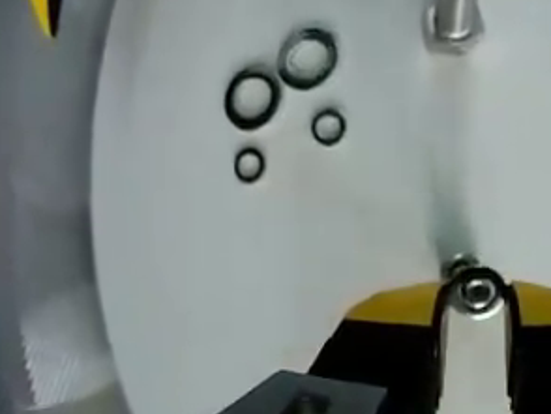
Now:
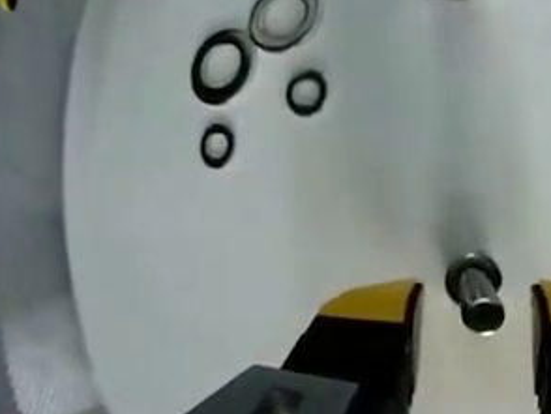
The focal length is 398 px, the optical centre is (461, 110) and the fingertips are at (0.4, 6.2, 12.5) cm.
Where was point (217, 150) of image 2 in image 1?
[249, 169]
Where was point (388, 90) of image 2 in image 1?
[397, 128]
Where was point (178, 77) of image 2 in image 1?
[212, 104]
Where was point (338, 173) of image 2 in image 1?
[354, 194]
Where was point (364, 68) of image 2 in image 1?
[378, 109]
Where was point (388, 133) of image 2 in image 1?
[396, 163]
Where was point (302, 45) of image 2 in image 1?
[324, 85]
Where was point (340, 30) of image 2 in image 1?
[357, 74]
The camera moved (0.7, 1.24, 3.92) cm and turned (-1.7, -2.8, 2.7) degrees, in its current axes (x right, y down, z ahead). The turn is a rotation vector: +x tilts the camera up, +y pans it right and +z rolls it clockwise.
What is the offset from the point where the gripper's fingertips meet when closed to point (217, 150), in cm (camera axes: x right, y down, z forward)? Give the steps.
Match in image 1: (249, 169)
Lens distortion: too large to triangulate
Depth ≈ 14.5 cm
Right of the camera ≈ -10.3 cm
Down from the camera ≈ 1.7 cm
From the fingertips = (right, down, depth) - fingertips = (-10.3, 1.7, 14.5) - (0.4, 6.2, 12.5) = (-10.7, -4.5, 2.0) cm
Between the fingers? no
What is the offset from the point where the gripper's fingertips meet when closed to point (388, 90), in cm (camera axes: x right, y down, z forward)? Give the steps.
Match in image 1: (397, 128)
Lens distortion: small
With the camera's turn undone = (397, 128) rotated by (1.7, 2.8, -2.7) degrees = (417, 119)
Parallax in x = 417 - 388 = 29 px
Pixels from centre = 417 - 461 = -44 px
Depth = (focal length * move right - pixels from centre * move ahead) / parallax = (398 * 0.7 - (-44) * 3.92) / 29 = (278.6 - (-172.48)) / 29 = 451.08 / 29 = 15.6 cm
Right of the camera = (x - centre x) * depth / focal length = (388 - 461) * 15.6 / 398 = -2.9 cm
Down from the camera = (y - centre y) * depth / focal length = (90 - 110) * 15.6 / 398 = -0.8 cm
From the fingertips = (right, down, depth) - fingertips = (-2.9, -0.8, 15.6) - (0.4, 6.2, 12.5) = (-3.3, -7.0, 3.1) cm
Between the fingers? no
